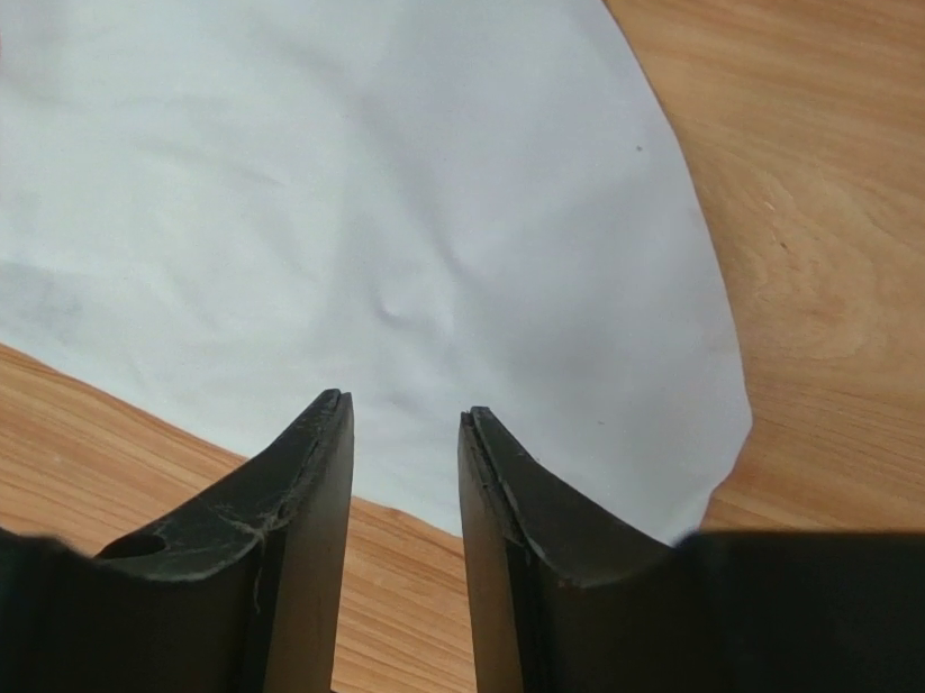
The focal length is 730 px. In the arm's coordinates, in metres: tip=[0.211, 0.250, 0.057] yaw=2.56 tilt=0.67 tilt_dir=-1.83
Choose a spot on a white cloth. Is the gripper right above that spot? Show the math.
White cloth: at (343, 190)
Going straight down, the gripper lands at: (452, 353)
Error right in the image ≈ -0.029 m
Error up in the image ≈ 0.043 m
Image right, in the arm's axes = (cos(yaw), sin(yaw)) = (cos(2.56), sin(2.56)) = (-0.836, 0.549)
Image up, in the arm's axes = (-sin(yaw), cos(yaw)) = (-0.549, -0.836)
Move = error right × image right + error up × image up = -0.029 × (-0.836, 0.549) + 0.043 × (-0.549, -0.836) = (0.001, -0.052) m
Target = tip + move = (0.211, 0.250) + (0.001, -0.052) = (0.212, 0.198) m
Length of the move = √(0.001² + (-0.052)²) = 0.052 m
Lined up (within 0.02 m)? 0.052 ≥ 0.02, so no
